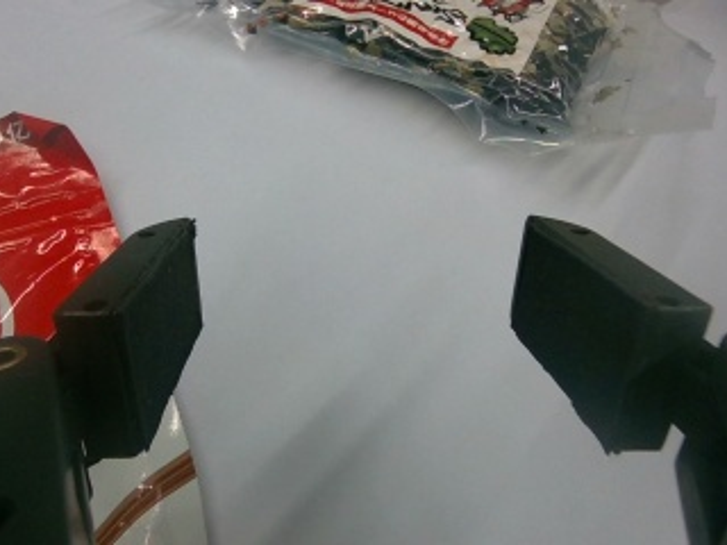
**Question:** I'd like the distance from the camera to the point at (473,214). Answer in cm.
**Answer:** 19.8 cm.

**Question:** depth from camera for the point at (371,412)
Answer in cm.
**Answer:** Close to 14.5 cm.

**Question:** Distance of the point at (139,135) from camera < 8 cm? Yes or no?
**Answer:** No.

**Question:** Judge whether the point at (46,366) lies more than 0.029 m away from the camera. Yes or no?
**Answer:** Yes.

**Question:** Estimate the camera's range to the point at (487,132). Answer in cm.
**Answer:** The point at (487,132) sits about 21.2 cm away.

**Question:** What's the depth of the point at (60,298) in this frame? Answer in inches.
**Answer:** That's 5.7 in.

